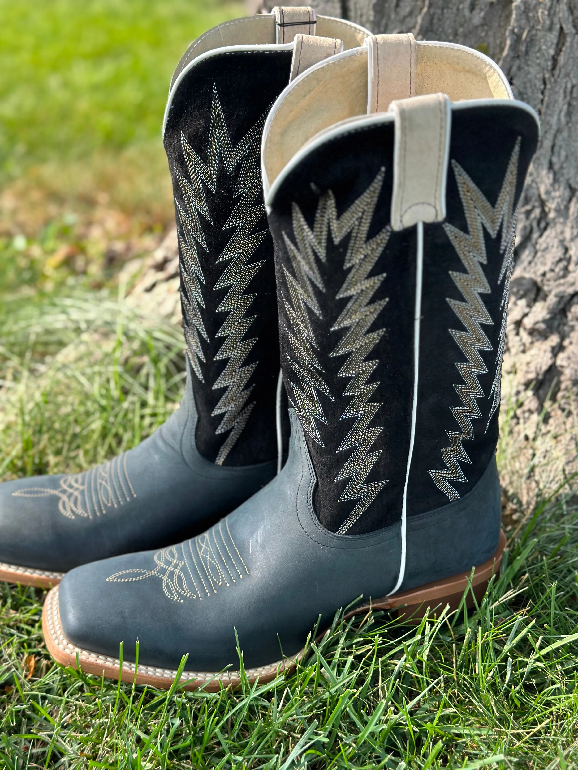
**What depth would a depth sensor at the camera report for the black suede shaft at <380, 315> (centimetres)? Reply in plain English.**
Maybe 54.9 cm.

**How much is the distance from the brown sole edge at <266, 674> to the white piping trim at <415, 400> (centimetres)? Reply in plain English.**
Around 18.0 cm.

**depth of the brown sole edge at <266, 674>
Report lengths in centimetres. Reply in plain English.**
I'd estimate 61.1 cm.

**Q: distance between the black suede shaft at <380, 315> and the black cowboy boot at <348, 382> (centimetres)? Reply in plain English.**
About 4.3 cm, straight-line.

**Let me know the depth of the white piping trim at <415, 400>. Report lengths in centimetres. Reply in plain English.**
Estimated at 57.5 cm.

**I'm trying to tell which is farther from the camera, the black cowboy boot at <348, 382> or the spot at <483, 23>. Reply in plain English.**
Farther: the spot at <483, 23>

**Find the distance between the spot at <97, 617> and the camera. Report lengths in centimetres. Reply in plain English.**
It's roughly 61.1 cm from the lens.

